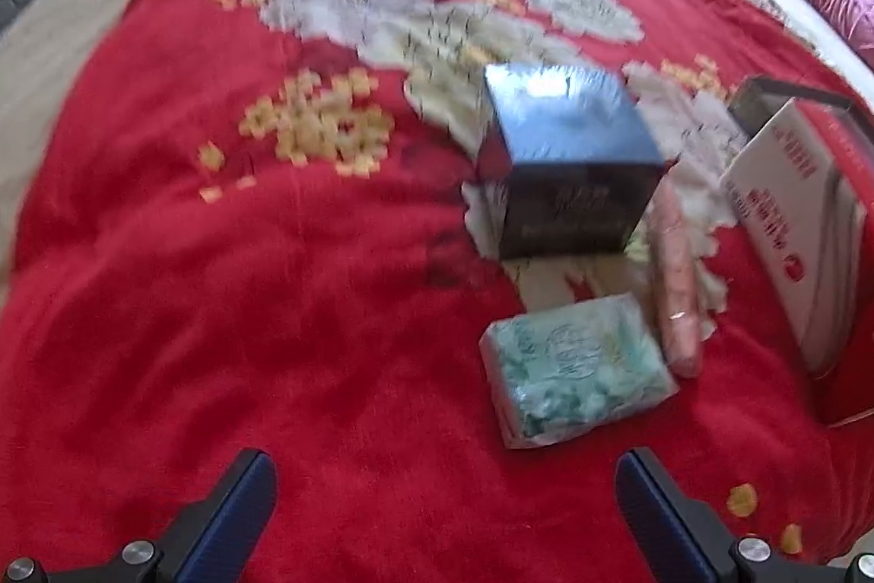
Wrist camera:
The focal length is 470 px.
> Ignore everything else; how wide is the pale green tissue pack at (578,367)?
roughly 0.054m
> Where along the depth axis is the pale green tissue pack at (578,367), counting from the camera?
roughly 0.191m
